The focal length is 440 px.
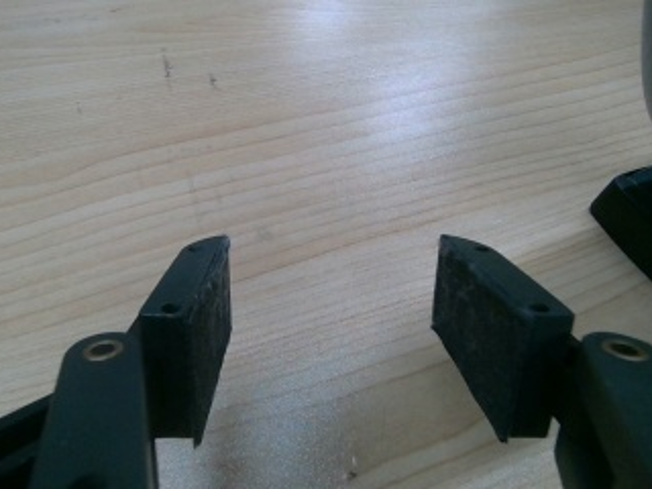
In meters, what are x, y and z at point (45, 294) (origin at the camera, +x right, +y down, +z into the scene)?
(-0.091, 0.016, 0.136)

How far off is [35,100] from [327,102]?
0.14 metres

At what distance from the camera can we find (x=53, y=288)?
137mm

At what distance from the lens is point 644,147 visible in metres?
0.20

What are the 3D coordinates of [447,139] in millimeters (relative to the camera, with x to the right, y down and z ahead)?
(52, -46, 197)

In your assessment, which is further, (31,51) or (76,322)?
(31,51)

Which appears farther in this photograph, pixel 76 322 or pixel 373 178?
pixel 373 178

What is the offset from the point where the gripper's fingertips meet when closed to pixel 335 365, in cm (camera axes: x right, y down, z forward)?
(0.3, 2.8, 1.6)

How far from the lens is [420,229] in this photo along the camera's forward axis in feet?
0.54

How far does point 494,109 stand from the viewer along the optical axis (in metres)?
0.21

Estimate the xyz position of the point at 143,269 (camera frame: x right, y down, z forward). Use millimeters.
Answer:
(-62, 9, 144)

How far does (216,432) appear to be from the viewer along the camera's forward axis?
0.377 feet

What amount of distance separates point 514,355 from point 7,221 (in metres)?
0.17

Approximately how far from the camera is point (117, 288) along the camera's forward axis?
139mm

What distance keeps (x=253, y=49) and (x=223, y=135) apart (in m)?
0.07

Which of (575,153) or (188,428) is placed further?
(575,153)

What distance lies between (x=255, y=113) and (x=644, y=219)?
0.503ft

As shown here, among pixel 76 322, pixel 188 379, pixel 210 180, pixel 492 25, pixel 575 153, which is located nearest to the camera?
pixel 188 379

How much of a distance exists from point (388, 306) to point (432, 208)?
0.05 m

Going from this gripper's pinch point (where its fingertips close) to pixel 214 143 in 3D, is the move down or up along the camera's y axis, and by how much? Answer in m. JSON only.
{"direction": "up", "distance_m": 0.050}

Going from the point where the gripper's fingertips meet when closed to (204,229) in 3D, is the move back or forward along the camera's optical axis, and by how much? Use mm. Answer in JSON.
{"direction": "forward", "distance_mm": 43}

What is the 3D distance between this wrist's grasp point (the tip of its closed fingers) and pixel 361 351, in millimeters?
33

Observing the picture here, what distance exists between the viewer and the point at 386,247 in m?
0.16

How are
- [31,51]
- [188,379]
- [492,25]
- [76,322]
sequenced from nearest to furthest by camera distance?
[188,379]
[76,322]
[31,51]
[492,25]

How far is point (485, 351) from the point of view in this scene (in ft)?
0.28

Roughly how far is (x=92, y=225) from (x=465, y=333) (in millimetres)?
131

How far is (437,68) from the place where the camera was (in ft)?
0.76
